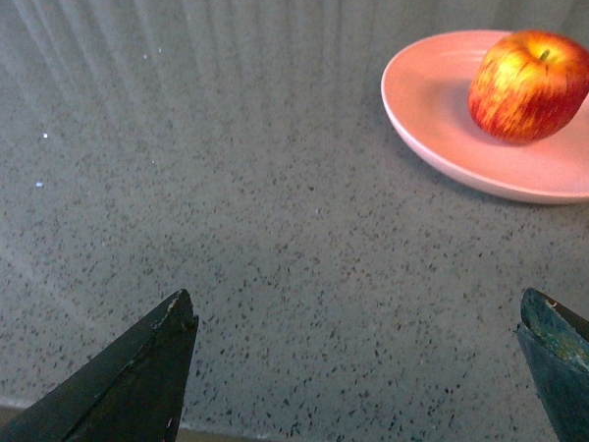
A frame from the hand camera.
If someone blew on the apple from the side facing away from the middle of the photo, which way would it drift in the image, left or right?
left
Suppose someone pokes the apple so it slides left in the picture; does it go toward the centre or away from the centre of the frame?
toward the centre
